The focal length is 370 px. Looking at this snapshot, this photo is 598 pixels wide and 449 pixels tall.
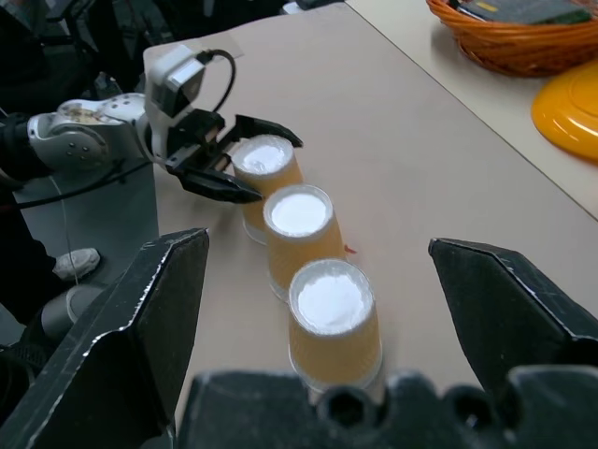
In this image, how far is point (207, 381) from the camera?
0.052 meters

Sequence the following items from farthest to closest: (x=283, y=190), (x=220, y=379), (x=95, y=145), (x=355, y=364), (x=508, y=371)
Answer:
(x=95, y=145), (x=283, y=190), (x=355, y=364), (x=508, y=371), (x=220, y=379)

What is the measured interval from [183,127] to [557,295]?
12.81 inches

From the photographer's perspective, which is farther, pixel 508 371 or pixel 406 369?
pixel 406 369

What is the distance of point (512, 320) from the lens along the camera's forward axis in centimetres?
7.0

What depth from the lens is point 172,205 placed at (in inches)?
15.76

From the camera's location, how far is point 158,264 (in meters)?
0.071

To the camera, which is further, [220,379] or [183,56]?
[183,56]

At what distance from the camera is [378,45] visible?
59.2cm

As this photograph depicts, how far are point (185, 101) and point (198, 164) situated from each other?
0.054 meters

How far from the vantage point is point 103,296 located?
0.209 ft

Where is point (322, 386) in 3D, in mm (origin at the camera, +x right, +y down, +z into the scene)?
(20, 116, 260)

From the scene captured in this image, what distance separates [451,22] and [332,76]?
16.9cm

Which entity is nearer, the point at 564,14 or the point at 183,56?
the point at 183,56

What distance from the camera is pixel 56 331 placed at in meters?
0.452

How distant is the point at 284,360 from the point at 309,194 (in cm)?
12.9

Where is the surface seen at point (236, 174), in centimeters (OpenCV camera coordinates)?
(-4.9, -4.1, 31.4)

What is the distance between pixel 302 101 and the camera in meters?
0.509

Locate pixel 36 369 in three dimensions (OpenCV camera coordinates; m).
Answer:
(-0.288, 0.163, 0.407)

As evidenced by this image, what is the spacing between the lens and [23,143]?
13.85 inches

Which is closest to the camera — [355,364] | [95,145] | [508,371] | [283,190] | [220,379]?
[220,379]

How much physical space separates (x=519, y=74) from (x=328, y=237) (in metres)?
0.404

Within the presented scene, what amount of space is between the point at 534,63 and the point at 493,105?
0.075 m
